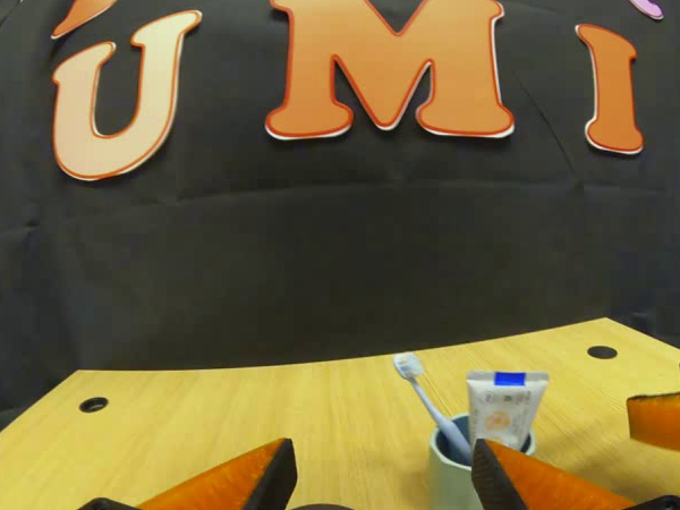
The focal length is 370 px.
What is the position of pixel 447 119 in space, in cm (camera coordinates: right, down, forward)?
(15.8, -24.1, 50.7)

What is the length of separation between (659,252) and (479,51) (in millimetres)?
655

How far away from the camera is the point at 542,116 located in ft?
1.691

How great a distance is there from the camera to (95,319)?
1.829 ft

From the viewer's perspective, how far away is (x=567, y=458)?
279 millimetres

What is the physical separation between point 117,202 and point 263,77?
319 mm

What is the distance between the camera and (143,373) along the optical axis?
0.584 metres

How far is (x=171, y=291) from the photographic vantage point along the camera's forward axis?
558 millimetres

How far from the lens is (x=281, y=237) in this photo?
55.1cm

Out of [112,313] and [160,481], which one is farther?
[112,313]

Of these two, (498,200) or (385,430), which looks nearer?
(385,430)

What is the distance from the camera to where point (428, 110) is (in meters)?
0.502

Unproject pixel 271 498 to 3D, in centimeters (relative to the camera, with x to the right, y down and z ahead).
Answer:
(-2.6, 9.0, 9.3)

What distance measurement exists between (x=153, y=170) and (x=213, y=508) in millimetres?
555

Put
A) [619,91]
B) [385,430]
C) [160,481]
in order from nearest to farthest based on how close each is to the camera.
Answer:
1. [160,481]
2. [385,430]
3. [619,91]

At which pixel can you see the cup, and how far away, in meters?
[457, 490], 0.200 meters

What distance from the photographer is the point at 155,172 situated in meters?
0.509

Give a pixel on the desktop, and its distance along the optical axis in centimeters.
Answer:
[192, 439], 39.1 centimeters

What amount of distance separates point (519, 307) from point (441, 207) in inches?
10.73
